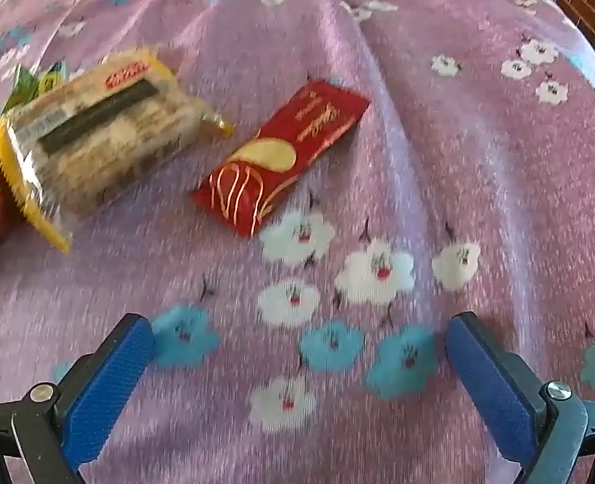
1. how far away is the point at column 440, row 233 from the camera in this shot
11.3 cm
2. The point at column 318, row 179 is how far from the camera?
12.7 cm
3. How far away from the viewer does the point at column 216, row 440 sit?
8.8 cm
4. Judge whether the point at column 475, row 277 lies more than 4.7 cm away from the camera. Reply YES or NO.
YES
